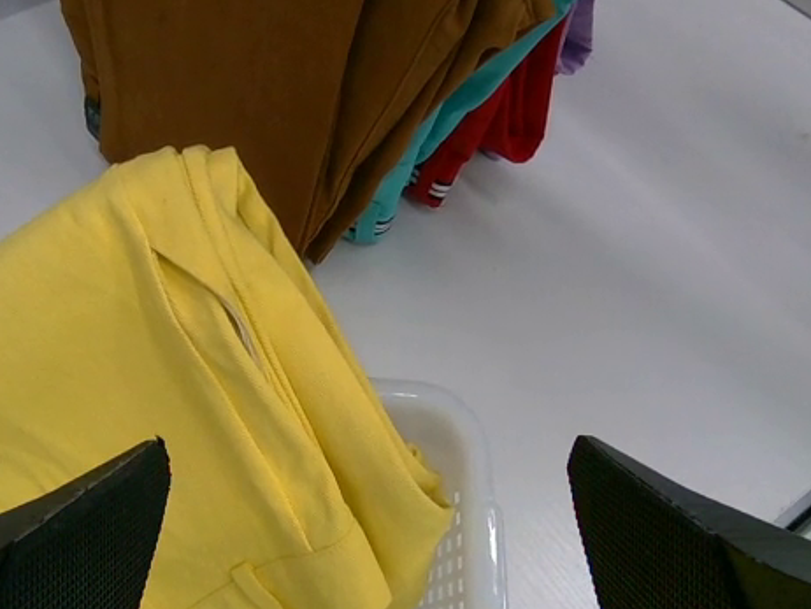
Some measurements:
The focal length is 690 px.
From the brown trousers at [304, 57], the jaws are off to the right as seen in the photo.
If the robot picked up the lilac cloth at [581, 27], it would carry it to the brown trousers at [304, 57] by moving it to the left in the frame.
